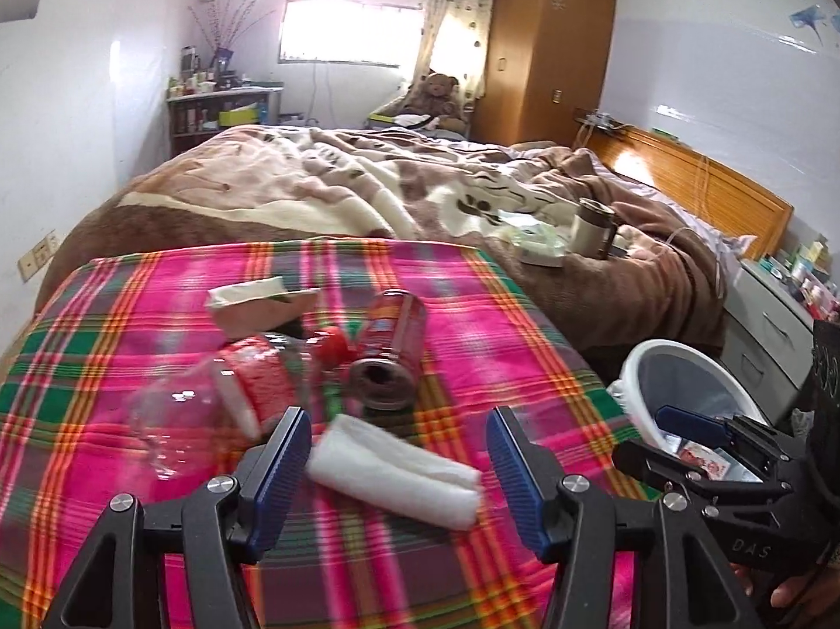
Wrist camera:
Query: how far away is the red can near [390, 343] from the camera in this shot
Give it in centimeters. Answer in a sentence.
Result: Seen from the camera, the red can near [390, 343] lies at a depth of 23.6 cm.
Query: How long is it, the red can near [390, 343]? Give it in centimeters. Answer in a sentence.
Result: A ruler laid along the red can near [390, 343] would read about 9.4 cm.
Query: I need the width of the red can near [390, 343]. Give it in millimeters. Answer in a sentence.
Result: The span of the red can near [390, 343] from edge to edge is 46 mm.
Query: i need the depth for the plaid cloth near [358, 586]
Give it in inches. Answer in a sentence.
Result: The z-distance from the camera to the plaid cloth near [358, 586] is 5.9 in.
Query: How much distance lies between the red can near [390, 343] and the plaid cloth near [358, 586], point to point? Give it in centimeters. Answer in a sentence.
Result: The direct distance between the red can near [390, 343] and the plaid cloth near [358, 586] works out to 15.2 cm.
